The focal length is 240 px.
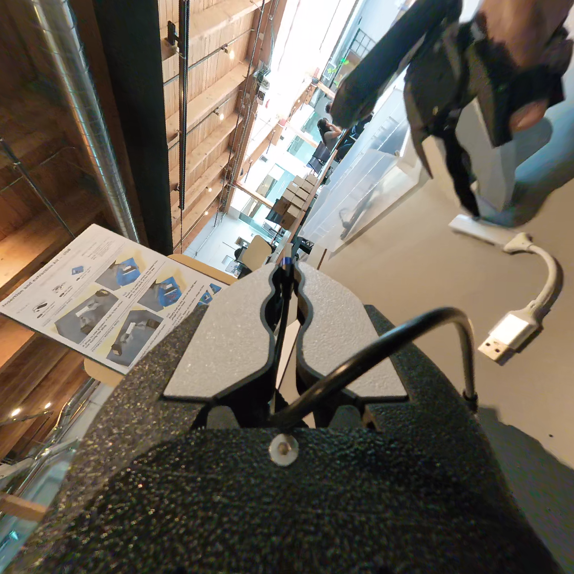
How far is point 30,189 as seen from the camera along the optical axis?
2.713 m

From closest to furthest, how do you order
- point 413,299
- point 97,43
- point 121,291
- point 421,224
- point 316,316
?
point 316,316 < point 413,299 < point 421,224 < point 121,291 < point 97,43

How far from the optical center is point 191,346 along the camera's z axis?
7.7cm

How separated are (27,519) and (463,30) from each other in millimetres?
7729

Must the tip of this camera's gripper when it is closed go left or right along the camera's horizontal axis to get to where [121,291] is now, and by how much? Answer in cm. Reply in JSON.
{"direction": "left", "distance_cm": 40.2}

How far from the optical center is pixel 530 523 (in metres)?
0.110

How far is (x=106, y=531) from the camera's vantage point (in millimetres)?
39

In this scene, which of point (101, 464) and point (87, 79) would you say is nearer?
point (101, 464)

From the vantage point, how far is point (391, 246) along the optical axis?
1.208 ft

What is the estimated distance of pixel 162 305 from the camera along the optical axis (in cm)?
58.5

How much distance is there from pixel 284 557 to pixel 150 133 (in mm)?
3276

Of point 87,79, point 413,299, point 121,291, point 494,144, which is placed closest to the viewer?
point 494,144

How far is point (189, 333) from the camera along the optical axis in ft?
0.266

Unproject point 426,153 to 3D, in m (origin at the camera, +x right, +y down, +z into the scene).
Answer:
(0.143, -0.138, 0.248)

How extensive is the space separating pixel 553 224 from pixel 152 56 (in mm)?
2752

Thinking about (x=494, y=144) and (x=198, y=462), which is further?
(x=494, y=144)

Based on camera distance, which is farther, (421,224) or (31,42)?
(31,42)

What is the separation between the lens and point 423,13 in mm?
182

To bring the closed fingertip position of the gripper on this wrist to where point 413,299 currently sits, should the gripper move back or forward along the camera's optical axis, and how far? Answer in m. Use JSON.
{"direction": "forward", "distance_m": 0.118}

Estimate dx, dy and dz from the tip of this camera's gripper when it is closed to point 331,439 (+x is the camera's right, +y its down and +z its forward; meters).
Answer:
(0.010, 0.043, -0.092)

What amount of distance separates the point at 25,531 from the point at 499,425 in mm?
8316

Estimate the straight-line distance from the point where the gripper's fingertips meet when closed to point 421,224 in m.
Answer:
0.268

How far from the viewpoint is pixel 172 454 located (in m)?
0.048

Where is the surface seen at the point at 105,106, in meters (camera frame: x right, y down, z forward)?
(-1.789, -1.775, 2.373)

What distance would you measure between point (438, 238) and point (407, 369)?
261 mm

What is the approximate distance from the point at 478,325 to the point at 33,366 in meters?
6.204

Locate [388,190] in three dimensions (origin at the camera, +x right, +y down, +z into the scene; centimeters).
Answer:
(17.9, -17.0, 42.4)
